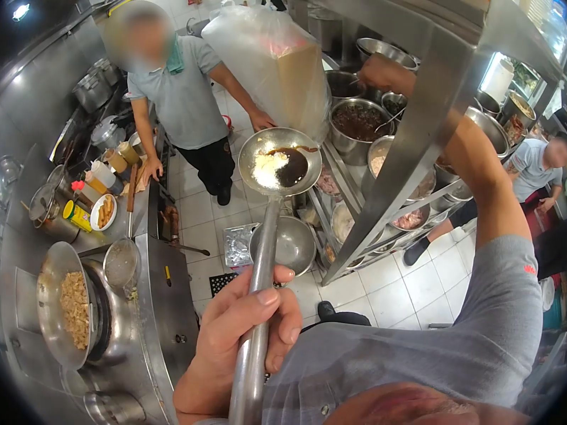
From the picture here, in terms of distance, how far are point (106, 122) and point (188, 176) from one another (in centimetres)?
92.9

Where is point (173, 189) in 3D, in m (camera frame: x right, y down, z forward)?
(-0.992, -0.192, 1.788)

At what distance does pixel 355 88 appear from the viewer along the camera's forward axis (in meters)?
0.425

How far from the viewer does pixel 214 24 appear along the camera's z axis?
230 millimetres

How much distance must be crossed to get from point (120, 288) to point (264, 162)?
865 mm

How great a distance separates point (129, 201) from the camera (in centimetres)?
77.6

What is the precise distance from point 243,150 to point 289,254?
914 mm

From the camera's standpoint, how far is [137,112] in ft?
2.587

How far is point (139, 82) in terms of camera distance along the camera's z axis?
69.3cm

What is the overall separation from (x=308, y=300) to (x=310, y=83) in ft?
4.367

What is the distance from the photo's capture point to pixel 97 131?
0.949 metres

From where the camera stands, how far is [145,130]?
842 mm

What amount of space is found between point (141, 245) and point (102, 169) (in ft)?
1.368

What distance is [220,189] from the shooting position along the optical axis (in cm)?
157.1

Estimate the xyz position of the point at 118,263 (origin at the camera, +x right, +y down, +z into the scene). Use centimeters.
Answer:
(-73.2, 25.0, 75.1)

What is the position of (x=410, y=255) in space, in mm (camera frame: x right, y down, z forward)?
(940, 338, 1401)

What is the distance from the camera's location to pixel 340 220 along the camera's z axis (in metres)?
0.648
